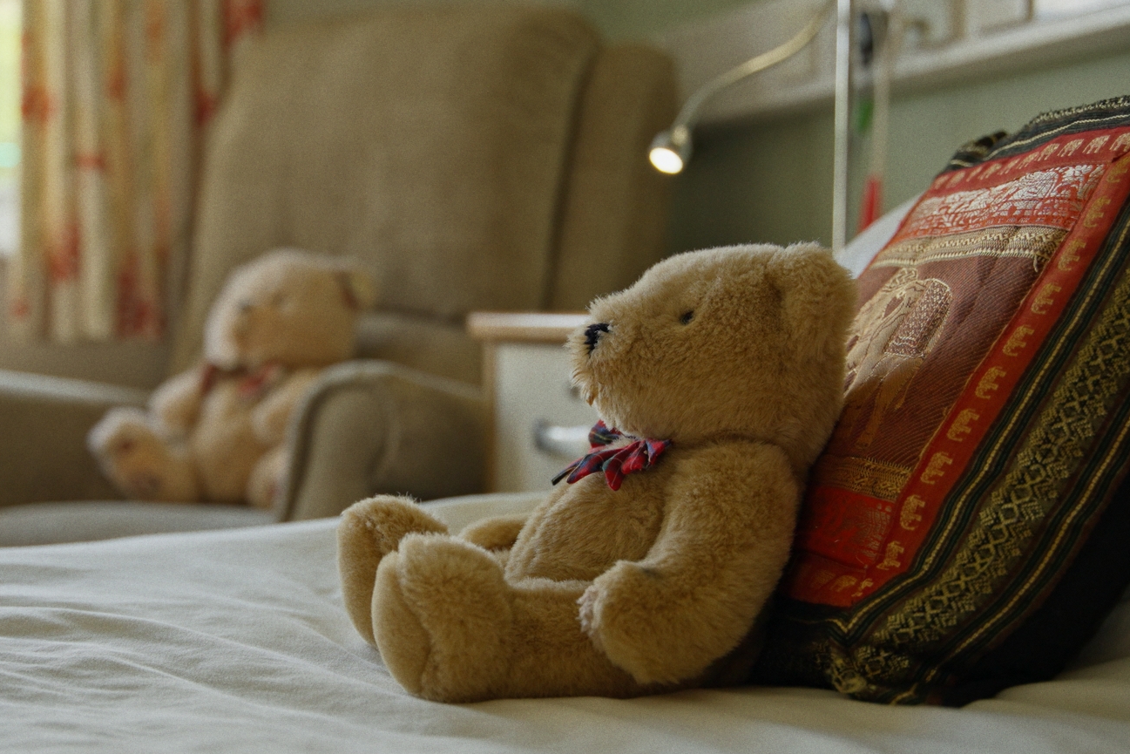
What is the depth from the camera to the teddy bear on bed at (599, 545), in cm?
73.2
